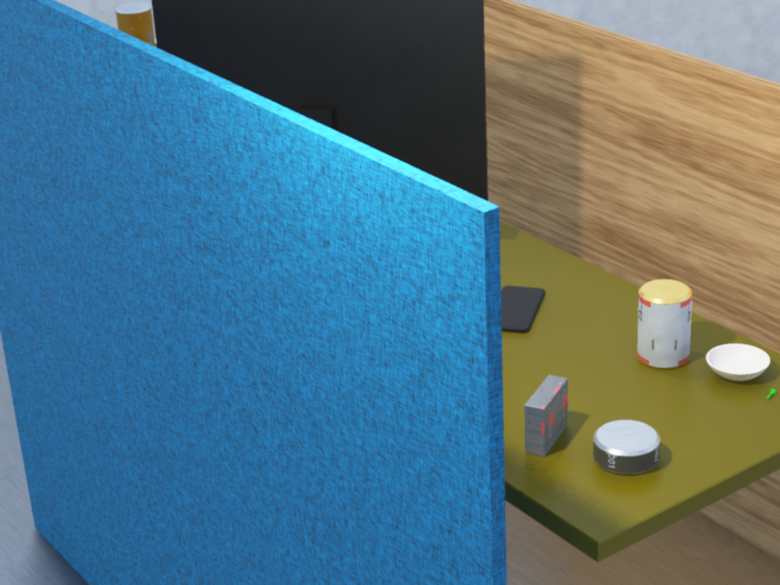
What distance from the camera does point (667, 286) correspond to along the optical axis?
2.27m

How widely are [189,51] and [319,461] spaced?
0.79 metres

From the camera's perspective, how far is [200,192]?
6.977 feet

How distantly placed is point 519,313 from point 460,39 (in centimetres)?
42.2

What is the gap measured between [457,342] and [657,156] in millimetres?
1313

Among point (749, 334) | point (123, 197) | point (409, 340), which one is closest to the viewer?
point (409, 340)

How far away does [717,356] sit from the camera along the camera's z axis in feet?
7.48

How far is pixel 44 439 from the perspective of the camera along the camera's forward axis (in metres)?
2.98

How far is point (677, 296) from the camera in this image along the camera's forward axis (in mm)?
2243

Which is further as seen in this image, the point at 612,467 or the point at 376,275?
the point at 612,467

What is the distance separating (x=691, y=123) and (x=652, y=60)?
138 millimetres

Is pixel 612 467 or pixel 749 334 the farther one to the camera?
pixel 749 334

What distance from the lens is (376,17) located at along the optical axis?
2430 millimetres

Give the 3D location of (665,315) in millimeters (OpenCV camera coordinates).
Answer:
(385, 32, 2240)

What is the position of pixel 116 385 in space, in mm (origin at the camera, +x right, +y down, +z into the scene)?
(-441, 150, 2594)

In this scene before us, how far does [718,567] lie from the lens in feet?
9.77

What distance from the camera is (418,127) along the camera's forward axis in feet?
8.18
